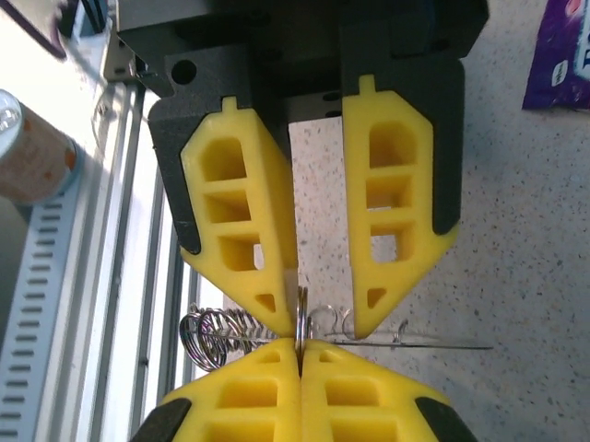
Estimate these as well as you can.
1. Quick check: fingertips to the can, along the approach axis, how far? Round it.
The can lies ahead of the gripper tips, along the gripper axis, by 20 cm.
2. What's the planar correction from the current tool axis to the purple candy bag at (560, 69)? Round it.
Pointing the fingers straight at the purple candy bag calls for a shift of 22 cm right and 6 cm up.
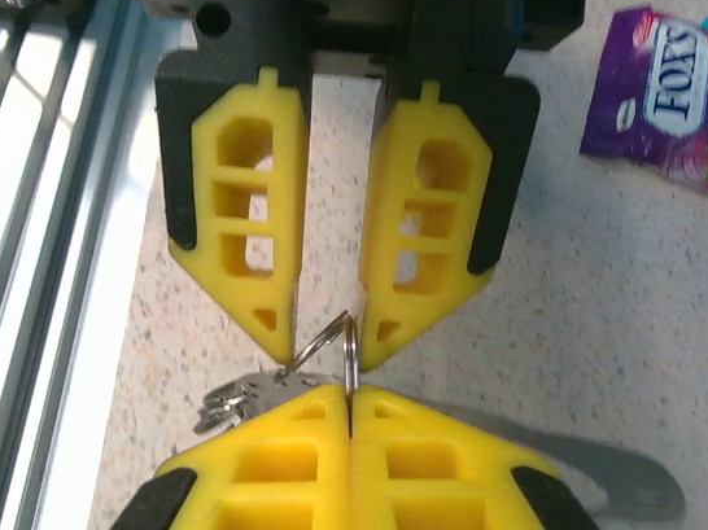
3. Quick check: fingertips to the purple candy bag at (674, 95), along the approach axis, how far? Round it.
The purple candy bag lies ahead of the gripper tips, along the gripper axis, by 25 cm.
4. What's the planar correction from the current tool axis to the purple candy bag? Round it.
Pointing the fingers straight at the purple candy bag calls for a shift of 20 cm right and 1 cm up.
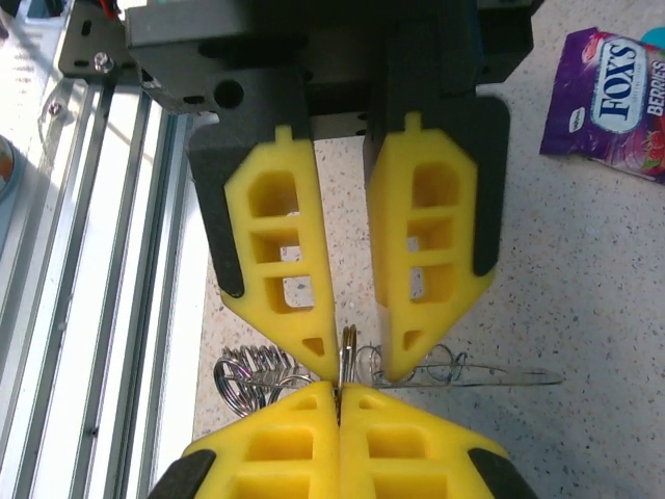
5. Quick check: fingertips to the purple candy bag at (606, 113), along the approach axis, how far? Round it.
The purple candy bag lies ahead of the gripper tips, along the gripper axis, by 26 cm.
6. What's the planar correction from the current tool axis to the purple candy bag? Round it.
Pointing the fingers straight at the purple candy bag calls for a shift of 21 cm right and 3 cm up.
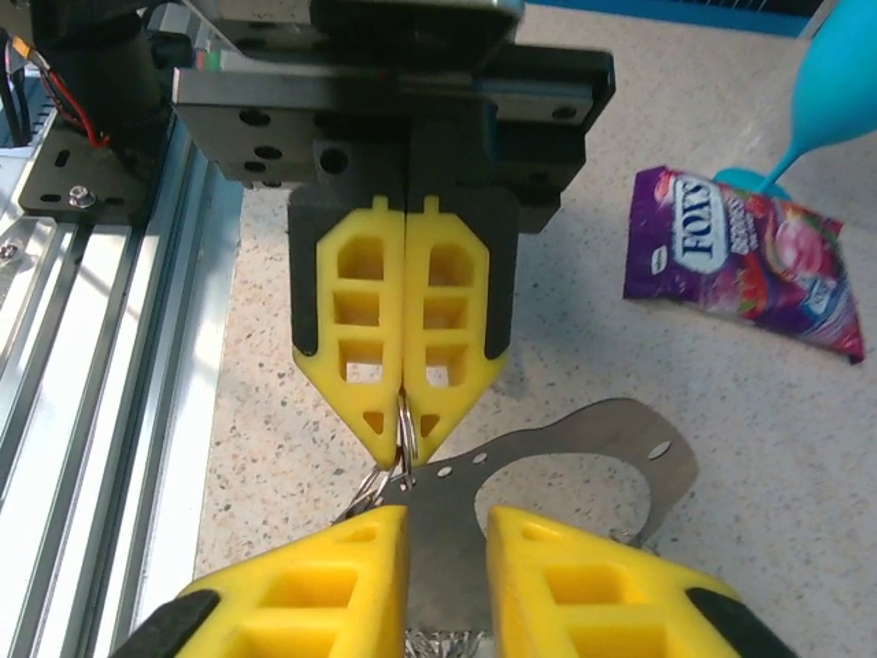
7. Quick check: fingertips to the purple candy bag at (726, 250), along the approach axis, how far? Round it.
The purple candy bag lies ahead of the gripper tips, along the gripper axis, by 28 cm.
